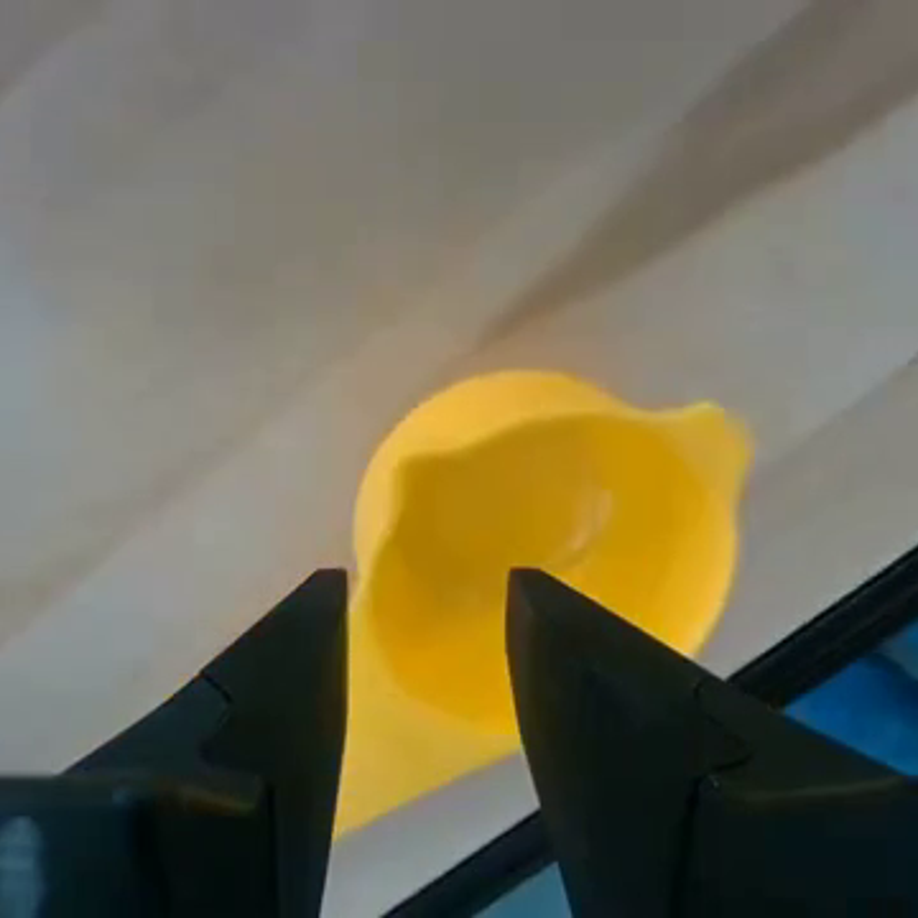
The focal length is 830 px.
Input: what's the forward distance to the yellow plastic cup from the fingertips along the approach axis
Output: 0.059 m.
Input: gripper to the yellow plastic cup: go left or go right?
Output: Right.
